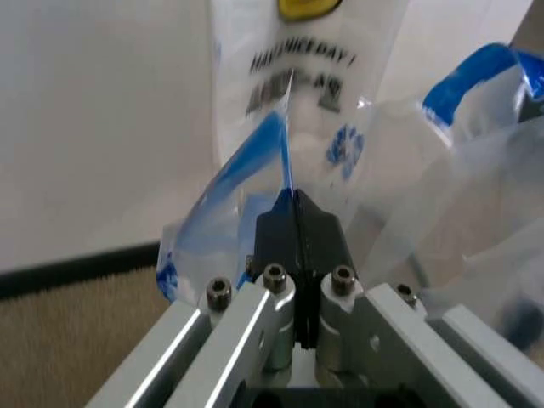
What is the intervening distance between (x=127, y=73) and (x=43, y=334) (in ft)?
1.216

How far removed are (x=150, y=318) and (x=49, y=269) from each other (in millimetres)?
188

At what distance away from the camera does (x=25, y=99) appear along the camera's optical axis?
35.1 cm

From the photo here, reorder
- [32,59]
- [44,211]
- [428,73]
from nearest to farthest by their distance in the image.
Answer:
[32,59]
[44,211]
[428,73]

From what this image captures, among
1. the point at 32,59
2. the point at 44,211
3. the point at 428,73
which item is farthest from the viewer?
the point at 428,73

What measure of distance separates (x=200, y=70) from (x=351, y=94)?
236mm

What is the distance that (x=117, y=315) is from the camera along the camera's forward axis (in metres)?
0.506

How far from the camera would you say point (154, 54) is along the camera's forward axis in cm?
37.4

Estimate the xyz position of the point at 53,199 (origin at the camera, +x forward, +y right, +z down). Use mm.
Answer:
(432, -341, -8)

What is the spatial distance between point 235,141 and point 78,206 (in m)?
0.282

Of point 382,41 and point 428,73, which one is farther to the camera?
point 428,73

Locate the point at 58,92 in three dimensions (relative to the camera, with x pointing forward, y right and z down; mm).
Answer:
(359, -278, -112)

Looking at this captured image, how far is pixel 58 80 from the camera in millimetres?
352

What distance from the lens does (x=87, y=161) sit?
0.420 meters

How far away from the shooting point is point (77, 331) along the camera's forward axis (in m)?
0.481

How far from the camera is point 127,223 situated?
50.2cm

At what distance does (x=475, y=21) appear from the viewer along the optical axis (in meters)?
0.533

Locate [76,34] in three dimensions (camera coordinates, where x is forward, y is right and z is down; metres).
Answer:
(0.333, -0.237, -0.157)

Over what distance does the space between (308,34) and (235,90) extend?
0.141 m

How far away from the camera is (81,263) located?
1.662 feet

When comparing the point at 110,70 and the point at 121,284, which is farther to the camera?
the point at 121,284

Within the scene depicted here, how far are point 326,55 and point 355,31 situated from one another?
48mm
